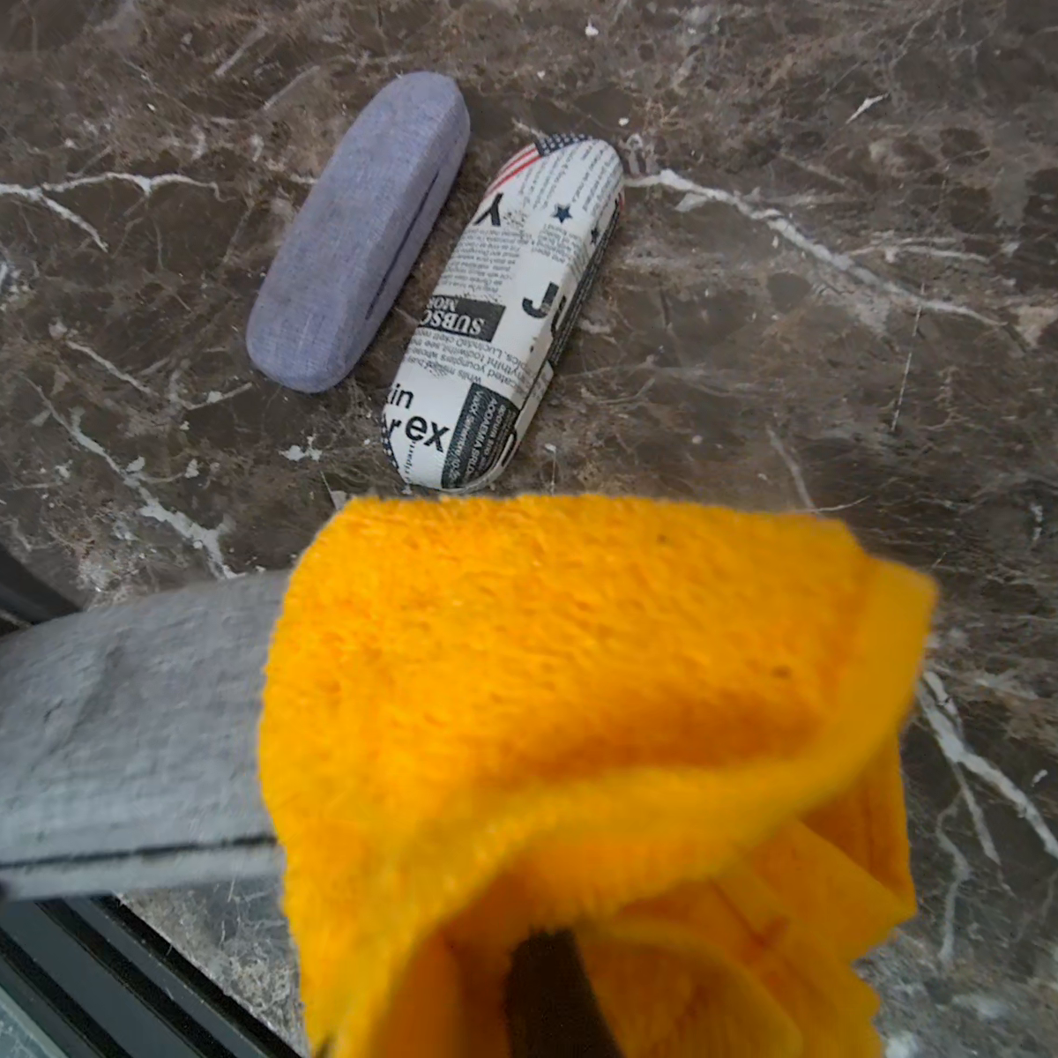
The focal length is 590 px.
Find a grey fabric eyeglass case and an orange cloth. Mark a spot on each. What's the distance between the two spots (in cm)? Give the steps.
Grey fabric eyeglass case: pixel (379, 192), depth ≈ 27.3 cm
Orange cloth: pixel (585, 699), depth ≈ 7.0 cm
Gap across the image ≈ 17.1 cm
Depth gap = 27.3 - 7.0 = 20.3 cm
Straight-line distance = √(gap across the image² + depth gap²) = √(17.1² + 20.3²) = 26.5 cm
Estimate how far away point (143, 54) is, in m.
0.405
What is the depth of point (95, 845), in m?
0.121
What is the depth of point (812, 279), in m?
0.247
